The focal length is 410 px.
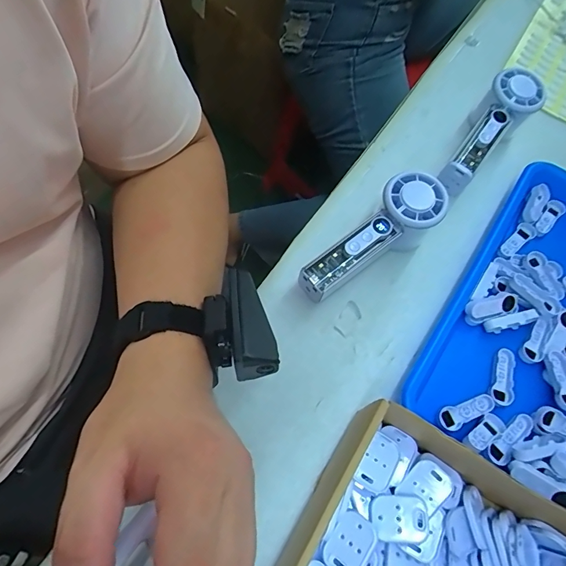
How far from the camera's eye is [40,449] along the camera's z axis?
13.73 inches

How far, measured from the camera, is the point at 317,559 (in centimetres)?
28.4

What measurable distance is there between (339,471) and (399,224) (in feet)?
0.679

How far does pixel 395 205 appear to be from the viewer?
367mm

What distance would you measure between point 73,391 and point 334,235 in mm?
276

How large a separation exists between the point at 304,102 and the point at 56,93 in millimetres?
748

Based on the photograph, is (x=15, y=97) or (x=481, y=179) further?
(x=481, y=179)

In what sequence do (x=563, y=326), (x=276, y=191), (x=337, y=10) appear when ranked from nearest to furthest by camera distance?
(x=563, y=326), (x=337, y=10), (x=276, y=191)

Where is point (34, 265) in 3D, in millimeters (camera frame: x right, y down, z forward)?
(-166, -12, 277)

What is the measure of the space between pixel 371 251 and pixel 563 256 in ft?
0.684

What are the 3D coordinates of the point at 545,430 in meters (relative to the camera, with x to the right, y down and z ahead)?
(0.217, 0.121, 0.342)

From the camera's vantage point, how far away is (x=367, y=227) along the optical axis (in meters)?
0.364

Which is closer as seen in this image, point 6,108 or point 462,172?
point 6,108

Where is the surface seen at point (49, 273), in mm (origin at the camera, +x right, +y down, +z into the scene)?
(-159, -7, 282)

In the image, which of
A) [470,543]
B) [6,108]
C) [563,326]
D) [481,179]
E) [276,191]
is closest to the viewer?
[6,108]

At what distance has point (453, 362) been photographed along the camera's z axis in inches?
14.56

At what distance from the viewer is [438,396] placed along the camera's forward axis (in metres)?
0.352

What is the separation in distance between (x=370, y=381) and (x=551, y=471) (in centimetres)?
15.1

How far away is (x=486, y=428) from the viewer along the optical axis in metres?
0.337

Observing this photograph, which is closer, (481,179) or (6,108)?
(6,108)

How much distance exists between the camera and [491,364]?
369 millimetres

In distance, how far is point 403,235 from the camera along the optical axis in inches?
14.73

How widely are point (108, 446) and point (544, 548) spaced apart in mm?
320
